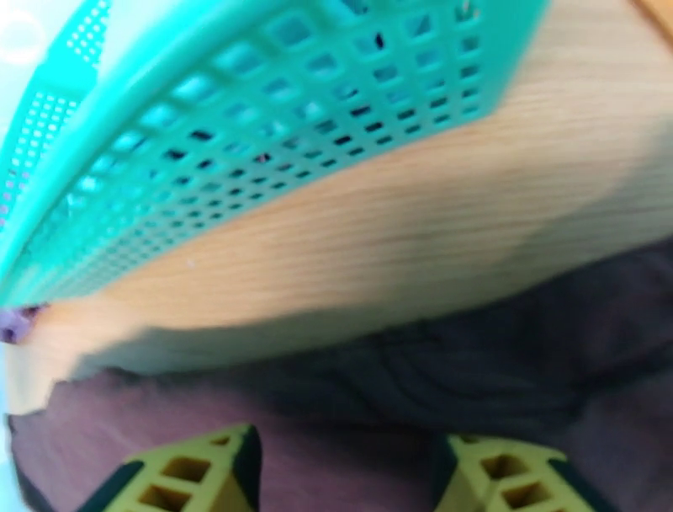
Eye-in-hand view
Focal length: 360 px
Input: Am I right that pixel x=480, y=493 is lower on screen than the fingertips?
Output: yes
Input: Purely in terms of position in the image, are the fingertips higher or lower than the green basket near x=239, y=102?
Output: lower
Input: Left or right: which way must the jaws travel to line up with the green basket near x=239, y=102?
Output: left
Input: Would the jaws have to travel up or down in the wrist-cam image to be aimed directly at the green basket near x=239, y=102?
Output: up
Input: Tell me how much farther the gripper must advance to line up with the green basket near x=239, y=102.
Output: 0.014 m
